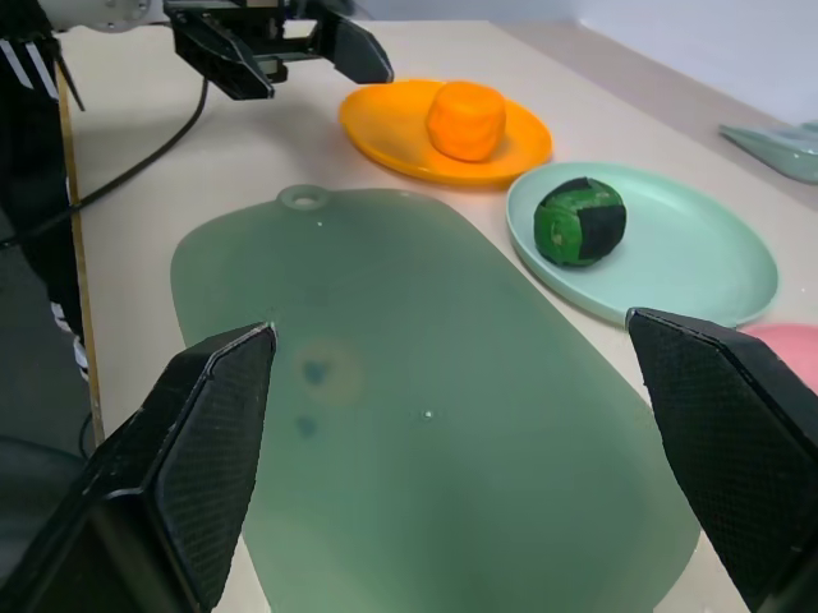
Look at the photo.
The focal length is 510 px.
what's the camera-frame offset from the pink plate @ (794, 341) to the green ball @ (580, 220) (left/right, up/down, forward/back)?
12.8cm left, then 7.9cm up, then 1.9cm forward
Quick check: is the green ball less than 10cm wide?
yes
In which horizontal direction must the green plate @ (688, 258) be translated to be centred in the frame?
left
